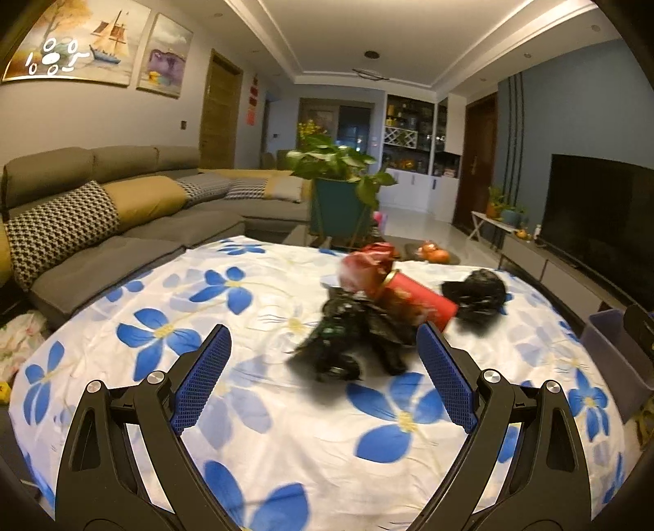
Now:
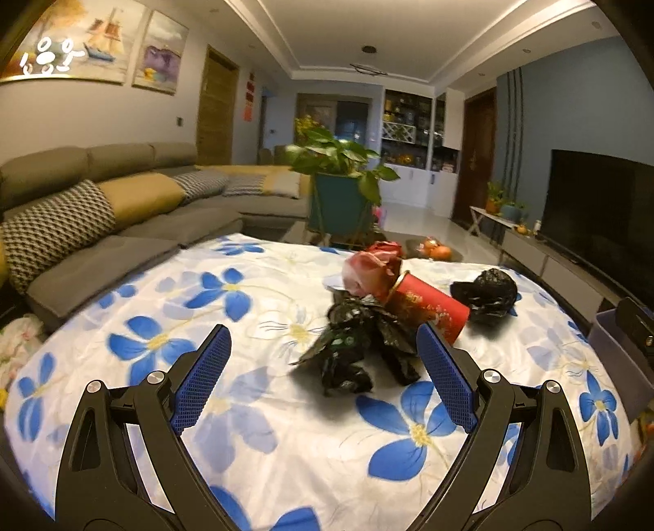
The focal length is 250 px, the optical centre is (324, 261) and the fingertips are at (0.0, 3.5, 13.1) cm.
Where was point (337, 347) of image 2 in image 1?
[328, 335]
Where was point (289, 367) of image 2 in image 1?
[285, 356]
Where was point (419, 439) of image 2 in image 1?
[405, 425]
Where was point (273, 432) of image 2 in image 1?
[268, 414]
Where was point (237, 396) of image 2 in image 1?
[236, 380]
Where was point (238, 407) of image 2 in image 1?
[237, 390]
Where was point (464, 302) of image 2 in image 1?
[455, 300]
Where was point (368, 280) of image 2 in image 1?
[362, 278]
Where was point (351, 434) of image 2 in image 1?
[341, 418]
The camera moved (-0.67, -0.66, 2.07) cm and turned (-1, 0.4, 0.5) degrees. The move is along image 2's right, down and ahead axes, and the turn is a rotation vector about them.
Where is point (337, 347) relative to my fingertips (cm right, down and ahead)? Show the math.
Match in image 1: (328, 335)
Lens distortion: small
Corrected for the turn = (328, 335) rotated by (1, -0.4, -0.5) degrees = (327, 330)
Shift in y = 330 - 347 = -17 px
Pixels from centre = 330 - 261 = 69 px
Depth = (focal length * move down - pixels from centre * move ahead) / shift = (250 * (-0.66) - 69 * 2.07) / (-17) = (-165 - 142.83) / (-17) = -307.83 / (-17) = 18.1 cm
Right of the camera: about 1.0 cm
Down from the camera: about 6.5 cm
From the fingertips = (right, down, depth) - fingertips = (1.0, 6.5, 18.1) - (0.0, 3.5, 13.1) = (1.0, 3.0, 5.0) cm
Would the fingertips close on that exact spot? no
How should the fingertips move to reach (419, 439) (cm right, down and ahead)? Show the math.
Match in image 1: (405, 425)
Lens distortion: too large to triangulate
Depth: about 14.3 cm
Right of the camera: about 7.2 cm
Down from the camera: about 13.6 cm
From the fingertips = (right, down, depth) - fingertips = (7.2, 13.6, 14.3) - (0.0, 3.5, 13.1) = (7.2, 10.1, 1.2) cm
Would the fingertips close on that exact spot? no
